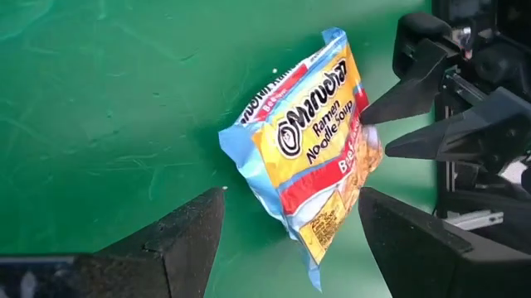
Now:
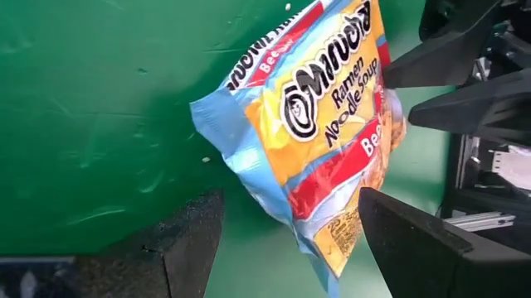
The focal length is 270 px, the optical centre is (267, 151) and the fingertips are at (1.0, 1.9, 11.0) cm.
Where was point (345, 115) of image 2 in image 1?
[325, 141]
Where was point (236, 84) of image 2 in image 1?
[247, 119]
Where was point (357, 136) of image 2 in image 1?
[332, 158]
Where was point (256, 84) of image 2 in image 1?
[260, 119]
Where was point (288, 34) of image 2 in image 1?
[282, 85]
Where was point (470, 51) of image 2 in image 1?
[431, 88]
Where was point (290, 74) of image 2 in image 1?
[283, 113]
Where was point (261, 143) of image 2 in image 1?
[262, 158]
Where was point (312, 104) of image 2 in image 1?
[298, 133]
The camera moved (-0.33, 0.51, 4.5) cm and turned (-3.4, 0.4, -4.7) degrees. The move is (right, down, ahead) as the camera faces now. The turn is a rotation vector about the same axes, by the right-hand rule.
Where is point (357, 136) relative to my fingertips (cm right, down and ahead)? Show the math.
Same point in image 1: (332, 158)
Lens distortion: small
Without the rotation = (332, 158) rotated by (3.4, -0.4, 4.7) degrees = (330, 147)
Parallax in x = 330 - 357 = -27 px
Pixels from centre = 330 - 267 = 63 px
Depth = (focal length · move right - pixels from centre · move ahead) / parallax = (270 · (-0.33) - 63 · 4.5) / (-27) = (-89.1 - 283.5) / (-27) = -372.6 / (-27) = 13.8 cm
Right of the camera = (x - centre x) · depth / focal length = (357 - 267) · 13.8 / 270 = 4.6 cm
Down from the camera = (y - centre y) · depth / focal length = (136 - 151) · 13.8 / 270 = -0.8 cm
Offset = (right, down, depth) - fingertips = (4.6, -0.8, 13.8) - (1.0, 1.9, 11.0) = (3.6, -2.7, 2.8) cm
Between the fingers? no
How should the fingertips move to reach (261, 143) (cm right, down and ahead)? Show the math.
Same point in image 1: (262, 158)
Lens distortion: small
Without the rotation = (262, 158) rotated by (3.4, -0.4, 4.7) degrees = (260, 141)
Parallax in y = 141 - 143 = -2 px, too small to triangulate
Depth ≈ 9.1 cm
Right of the camera = (x - centre x) · depth / focal length = (261 - 267) · 9.1 / 270 = -0.2 cm
Down from the camera = (y - centre y) · depth / focal length = (143 - 151) · 9.1 / 270 = -0.3 cm
Offset = (right, down, depth) - fingertips = (-0.2, -0.3, 9.1) - (1.0, 1.9, 11.0) = (-1.2, -2.2, -1.9) cm
Between the fingers? no
